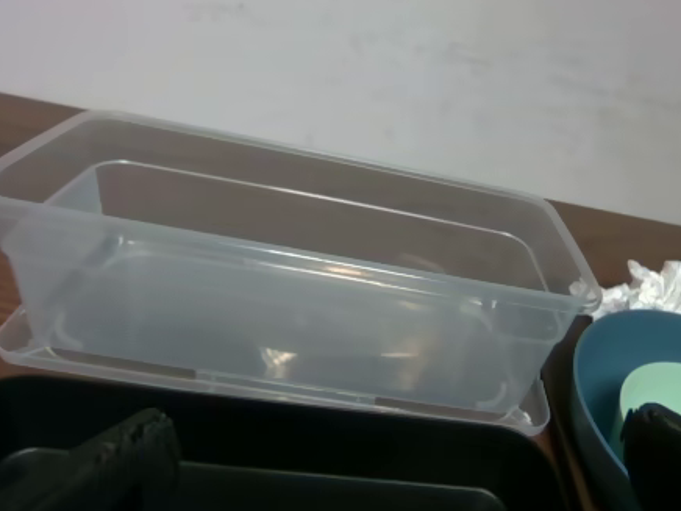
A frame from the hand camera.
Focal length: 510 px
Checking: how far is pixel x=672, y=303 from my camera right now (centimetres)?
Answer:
Somewhere near 39.8 centimetres.
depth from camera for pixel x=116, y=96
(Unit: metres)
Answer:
It's about 0.595 metres away.
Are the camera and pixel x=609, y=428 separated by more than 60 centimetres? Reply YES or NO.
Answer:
NO
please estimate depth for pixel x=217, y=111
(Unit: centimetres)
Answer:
Pixel x=217, y=111 sits about 59.1 centimetres away.
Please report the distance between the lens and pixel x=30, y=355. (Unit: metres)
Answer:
Around 0.294 metres.
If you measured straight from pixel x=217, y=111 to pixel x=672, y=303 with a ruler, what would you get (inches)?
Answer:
Close to 19.8 inches.
